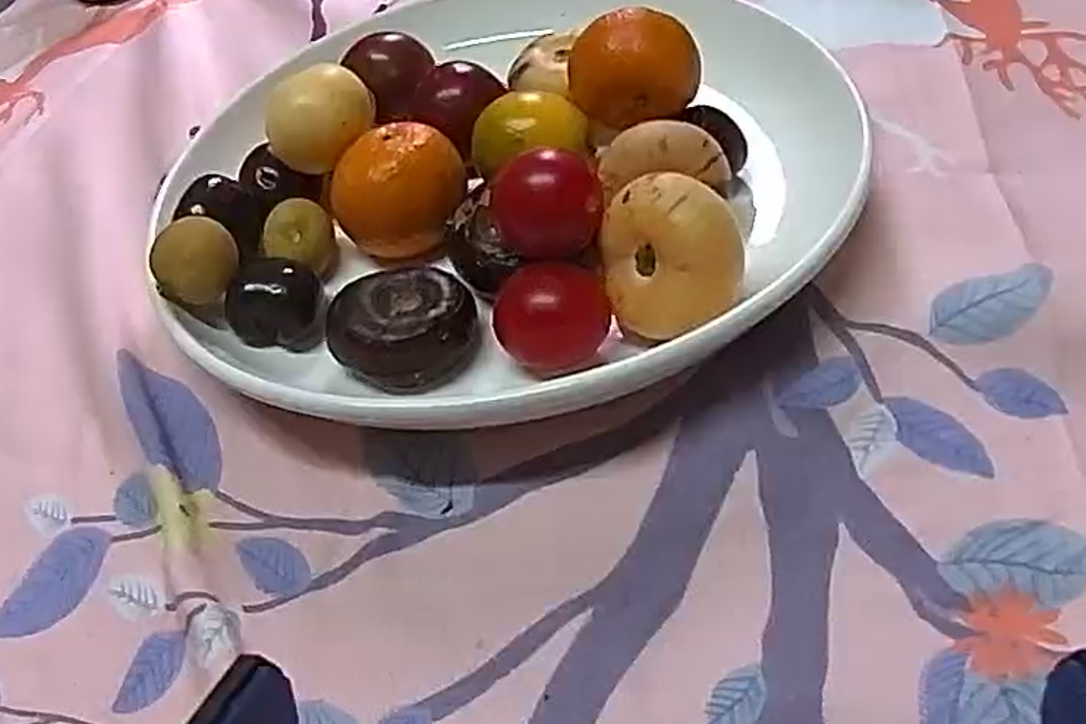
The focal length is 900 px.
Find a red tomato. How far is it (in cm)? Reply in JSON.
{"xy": [551, 318], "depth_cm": 24.0}
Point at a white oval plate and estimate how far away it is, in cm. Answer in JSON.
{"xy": [771, 74], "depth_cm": 33.0}
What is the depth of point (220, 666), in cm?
20.2
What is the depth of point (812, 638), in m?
0.205
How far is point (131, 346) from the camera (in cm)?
28.0
